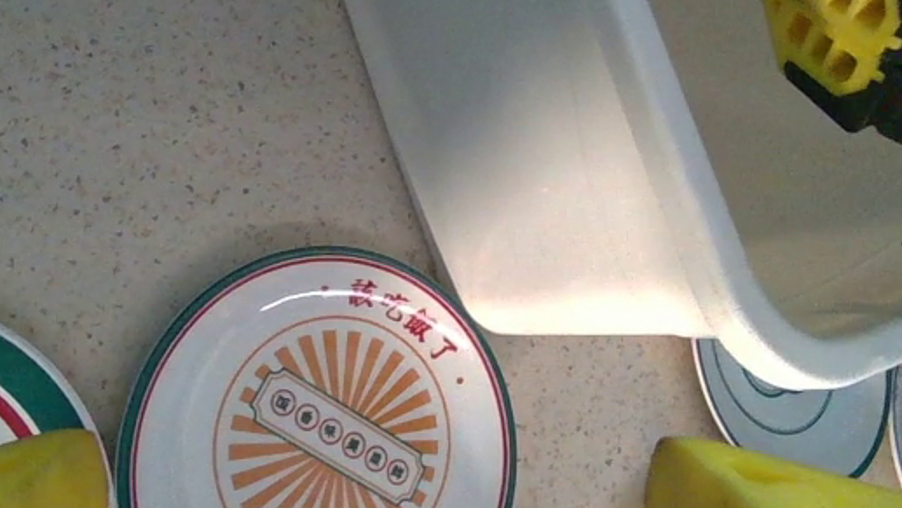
For someone facing the lens head-on, which arm, right or left, would have to reach across their body to touch the plastic bin at (618,171)? right
Which side of the plastic bin at (618,171) would you tap to send it toward the middle of the picture, left or right? right
